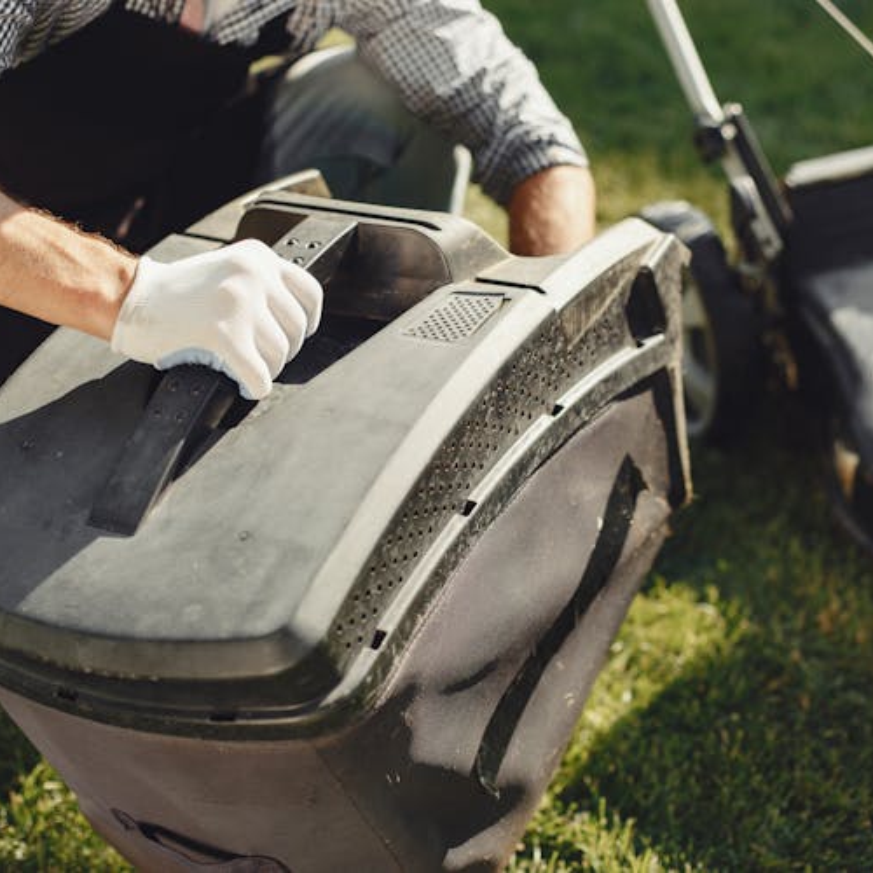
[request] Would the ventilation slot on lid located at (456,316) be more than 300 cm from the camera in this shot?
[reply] nope
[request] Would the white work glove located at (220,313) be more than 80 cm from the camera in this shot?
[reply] yep
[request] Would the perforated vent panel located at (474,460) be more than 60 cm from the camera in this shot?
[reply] yep
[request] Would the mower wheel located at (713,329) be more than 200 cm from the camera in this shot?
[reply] nope
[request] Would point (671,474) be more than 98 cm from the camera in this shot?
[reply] yep
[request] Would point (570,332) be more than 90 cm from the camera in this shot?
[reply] yep
